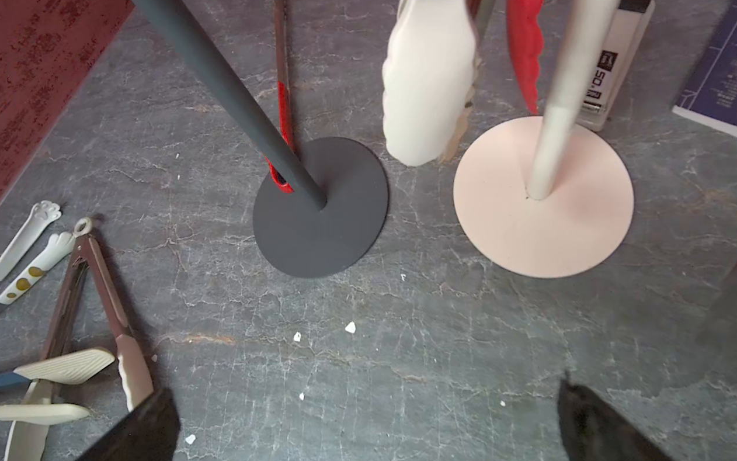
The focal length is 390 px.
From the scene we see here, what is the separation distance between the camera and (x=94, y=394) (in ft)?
1.265

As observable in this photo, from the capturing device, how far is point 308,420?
0.327m

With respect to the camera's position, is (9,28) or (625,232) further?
(9,28)

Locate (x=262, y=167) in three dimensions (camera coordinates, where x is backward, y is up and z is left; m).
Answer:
(-0.425, 0.065, 0.116)

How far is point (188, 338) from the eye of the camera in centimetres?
37.9

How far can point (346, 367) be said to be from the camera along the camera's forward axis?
0.333 metres

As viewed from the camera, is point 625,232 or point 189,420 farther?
point 189,420

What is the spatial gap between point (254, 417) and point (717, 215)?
391mm

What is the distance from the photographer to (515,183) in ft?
1.123

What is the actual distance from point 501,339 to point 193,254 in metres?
0.304

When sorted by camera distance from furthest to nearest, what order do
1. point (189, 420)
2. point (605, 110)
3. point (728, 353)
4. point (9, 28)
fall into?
point (9, 28) > point (189, 420) > point (605, 110) > point (728, 353)

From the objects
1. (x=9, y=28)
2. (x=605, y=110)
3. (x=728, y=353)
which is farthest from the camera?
(x=9, y=28)

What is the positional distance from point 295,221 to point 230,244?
7.3 cm

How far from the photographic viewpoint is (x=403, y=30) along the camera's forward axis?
130 millimetres

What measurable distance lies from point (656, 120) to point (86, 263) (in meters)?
0.578

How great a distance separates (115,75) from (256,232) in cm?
36.3

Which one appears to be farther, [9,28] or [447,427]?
[9,28]

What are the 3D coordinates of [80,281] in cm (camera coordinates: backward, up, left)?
(-42.9, -5.0, 31.3)

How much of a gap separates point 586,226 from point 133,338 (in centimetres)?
41.6

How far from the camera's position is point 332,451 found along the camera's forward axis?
1.037 ft

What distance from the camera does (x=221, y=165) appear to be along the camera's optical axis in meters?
0.440

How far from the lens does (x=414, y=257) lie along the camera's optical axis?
0.349 m

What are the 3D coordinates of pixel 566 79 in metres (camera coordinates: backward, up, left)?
(-0.198, 0.073, -0.102)
